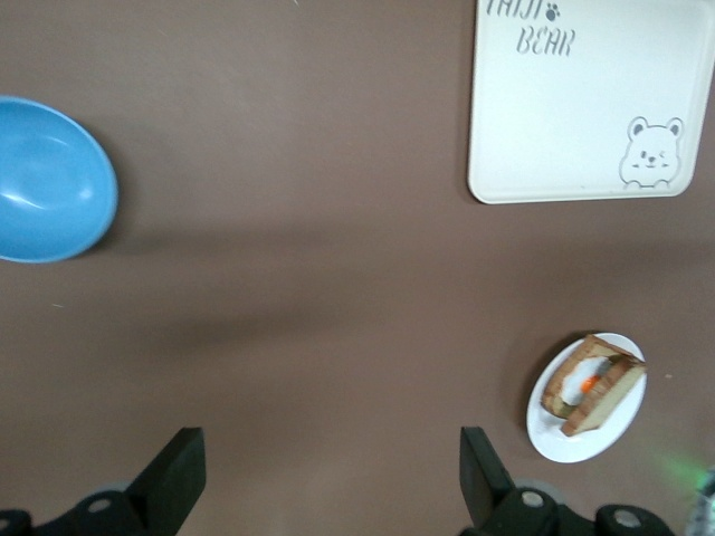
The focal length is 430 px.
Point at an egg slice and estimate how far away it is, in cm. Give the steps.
Position in the image: (589, 371)
Endpoints: (564, 400), (600, 356)
Size in the image = √((600 − 564)² + (400 − 356)²) = 57 px
Real size ≈ 8.3 cm
Depth = focal length × real size ÷ size in the image = 430 × 8.3 ÷ 57 = 62.6 cm
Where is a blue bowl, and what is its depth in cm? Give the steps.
Position in the image: (58, 181)
Endpoints: (58, 112), (58, 259)
Size in the image = 259 − 112 = 147 px
Real size ≈ 12.7 cm
Depth = focal length × real size ÷ size in the image = 430 × 12.7 ÷ 147 = 37.1 cm
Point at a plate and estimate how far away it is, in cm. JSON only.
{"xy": [556, 447], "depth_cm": 66.9}
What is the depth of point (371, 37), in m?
0.457
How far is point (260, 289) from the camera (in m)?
0.486
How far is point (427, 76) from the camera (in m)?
0.486
